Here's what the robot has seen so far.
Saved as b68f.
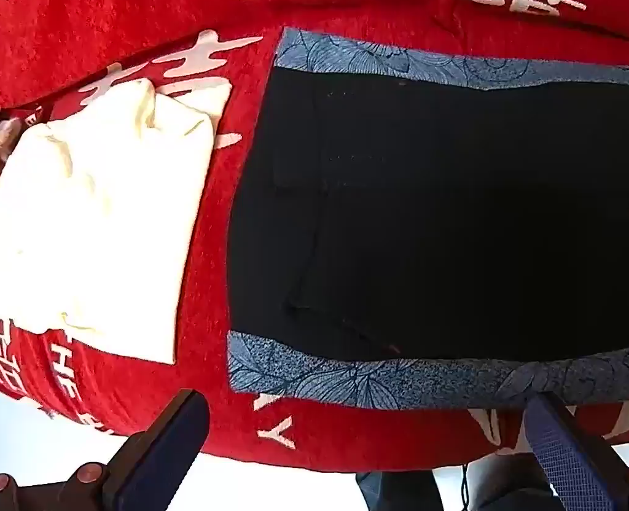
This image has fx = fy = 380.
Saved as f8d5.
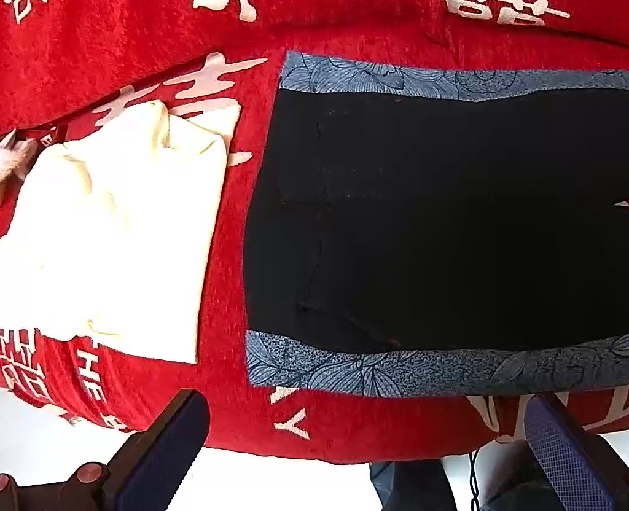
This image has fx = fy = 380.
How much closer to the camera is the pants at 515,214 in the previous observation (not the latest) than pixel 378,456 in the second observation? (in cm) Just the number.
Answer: 6.7
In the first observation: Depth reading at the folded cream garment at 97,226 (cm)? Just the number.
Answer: 37.3
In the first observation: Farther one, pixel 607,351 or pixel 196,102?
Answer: pixel 196,102
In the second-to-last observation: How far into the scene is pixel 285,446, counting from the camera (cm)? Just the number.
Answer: 31.1
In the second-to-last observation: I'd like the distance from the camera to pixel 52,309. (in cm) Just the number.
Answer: 36.0
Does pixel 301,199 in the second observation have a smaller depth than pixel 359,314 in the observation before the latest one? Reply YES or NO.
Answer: NO
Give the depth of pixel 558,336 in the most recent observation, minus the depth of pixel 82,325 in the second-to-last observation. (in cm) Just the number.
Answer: -8.6
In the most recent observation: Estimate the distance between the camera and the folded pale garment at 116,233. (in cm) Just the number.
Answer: 42.1
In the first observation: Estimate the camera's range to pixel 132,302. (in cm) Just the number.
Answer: 33.6
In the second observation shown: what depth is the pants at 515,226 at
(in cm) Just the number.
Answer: 29.9
